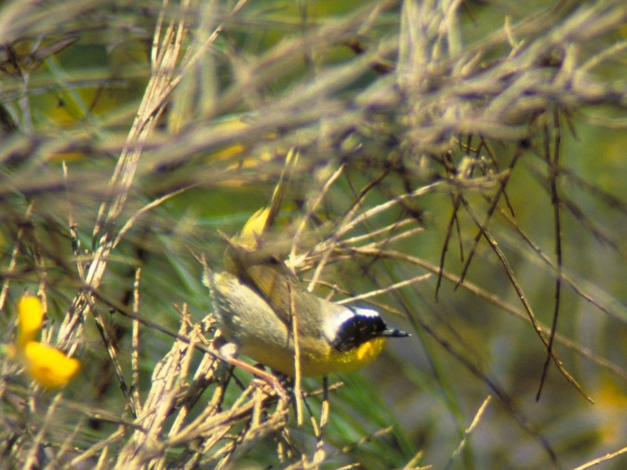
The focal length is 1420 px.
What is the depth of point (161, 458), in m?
0.449
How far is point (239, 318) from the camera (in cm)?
54.1
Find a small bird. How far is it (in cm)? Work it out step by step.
Location: (282, 308)
Endpoints: (204, 267), (367, 362)
Apparent size = √((367 − 204)² + (362 − 267)²) = 189 px
Real size ≈ 7.5 cm
Distance from the camera = focal length × real size / apparent size = 1420 × 7.5 / 189 = 56.3 cm
